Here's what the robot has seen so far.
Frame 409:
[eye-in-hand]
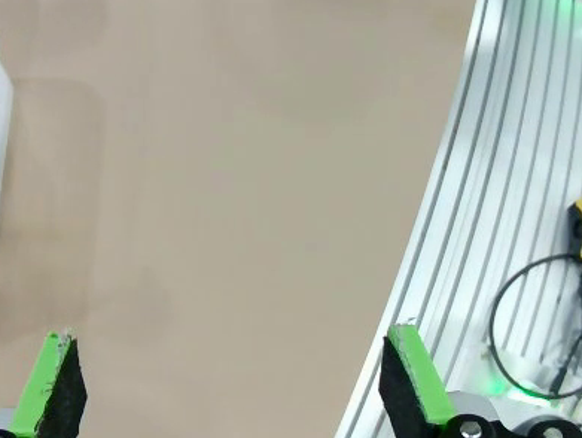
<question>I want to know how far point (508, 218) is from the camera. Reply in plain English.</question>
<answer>From where the picture was taken, point (508, 218) is about 26.4 inches away.</answer>
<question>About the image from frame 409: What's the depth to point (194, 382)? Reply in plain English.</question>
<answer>Point (194, 382) lies at roughly 18.2 inches from the camera.</answer>
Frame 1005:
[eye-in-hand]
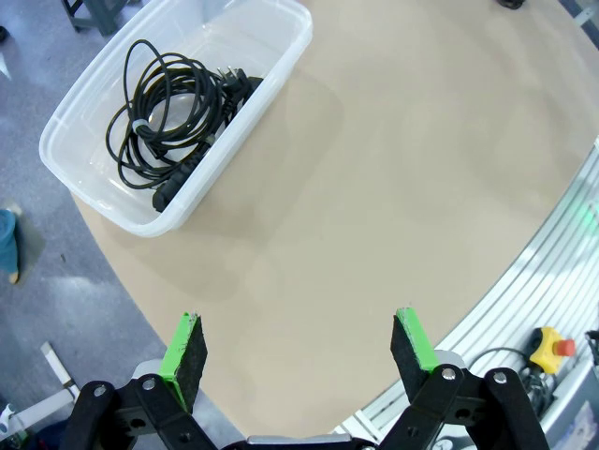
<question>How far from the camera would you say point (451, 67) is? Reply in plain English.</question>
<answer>Relative to the camera, point (451, 67) sits at a depth of 19.3 inches.</answer>
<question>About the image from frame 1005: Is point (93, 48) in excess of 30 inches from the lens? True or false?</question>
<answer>true</answer>
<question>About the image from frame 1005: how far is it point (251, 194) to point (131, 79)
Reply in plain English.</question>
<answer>The straight-line distance between point (251, 194) and point (131, 79) is 9.5 inches.</answer>
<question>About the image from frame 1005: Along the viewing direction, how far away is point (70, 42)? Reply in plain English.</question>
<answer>Point (70, 42) has a depth from the camera of 53.8 inches.</answer>
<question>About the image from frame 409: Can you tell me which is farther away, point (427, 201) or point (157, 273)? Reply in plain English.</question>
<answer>Between point (427, 201) and point (157, 273), the greater distance from the camera belongs to point (427, 201).</answer>
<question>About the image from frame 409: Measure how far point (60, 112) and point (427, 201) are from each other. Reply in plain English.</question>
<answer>The segment joining point (60, 112) and point (427, 201) has a length of 17.4 inches.</answer>
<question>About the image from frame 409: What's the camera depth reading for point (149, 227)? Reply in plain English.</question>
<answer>The depth of point (149, 227) is 19.2 inches.</answer>
